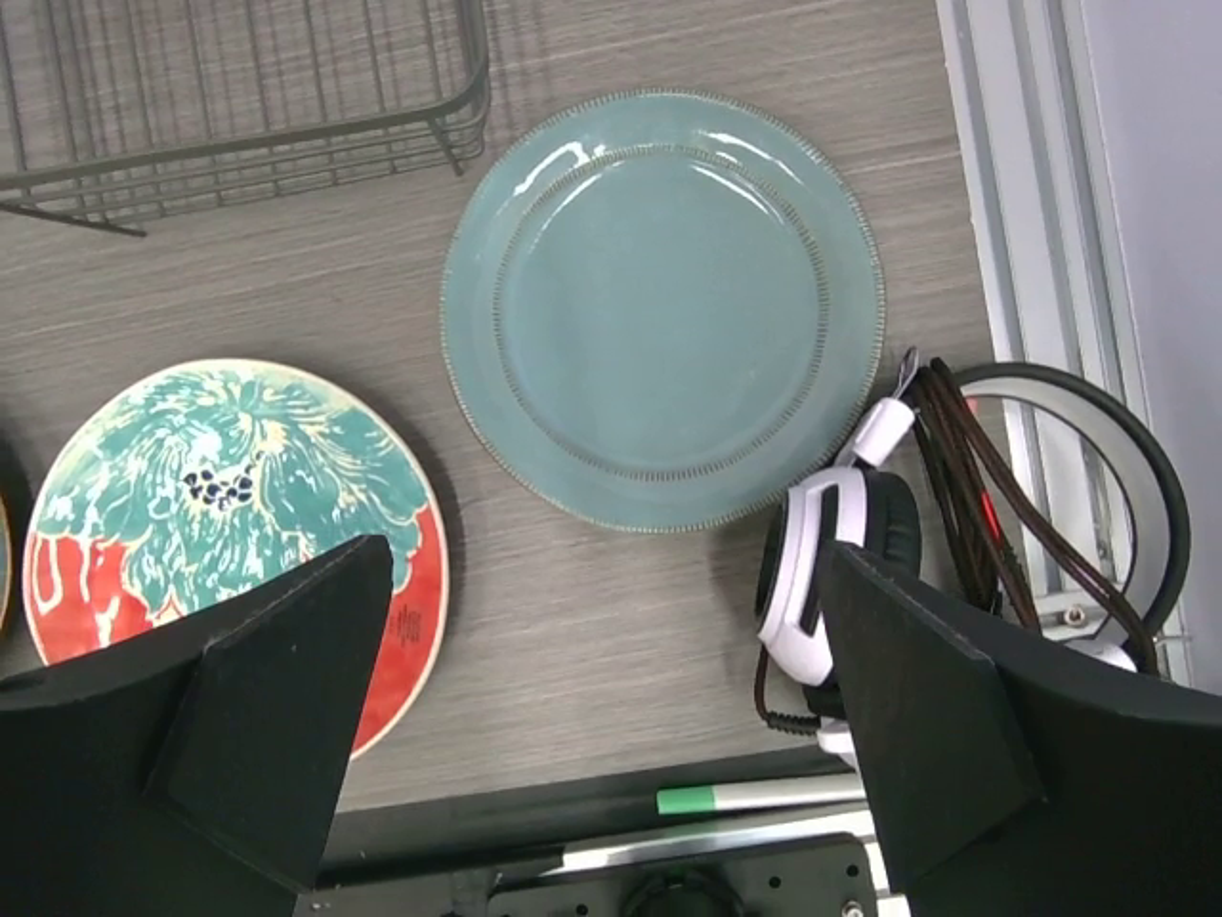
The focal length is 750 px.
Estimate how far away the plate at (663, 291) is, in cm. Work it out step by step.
Actual size: about 22.3 cm
Opposite edges: (442, 310), (883, 310)
Size in the image = 883 - 442 = 441 px
Depth = focal length * actual size / size in the image = 750 * 22.3 / 441 = 37.9 cm
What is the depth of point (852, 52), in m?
0.383
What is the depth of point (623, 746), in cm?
39.1
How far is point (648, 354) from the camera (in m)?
0.388
